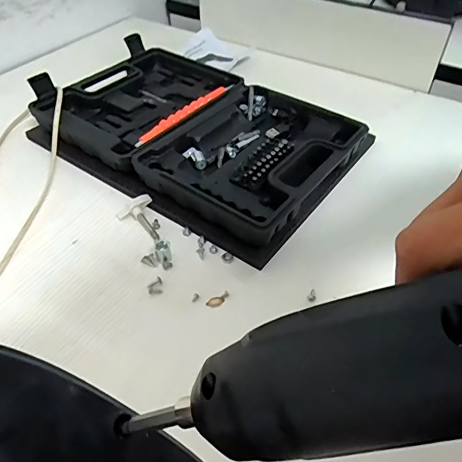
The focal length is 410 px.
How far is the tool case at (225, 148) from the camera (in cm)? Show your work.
Endpoints: (64, 88), (303, 223)
Actual span ≈ 32.3 cm
Span in the image = sqrt((303 - 64)^2 + (223 - 88)^2) = 274 px
Distance = focal length * actual span / span in the image = 410 * 32.3 / 274 = 48.3 cm
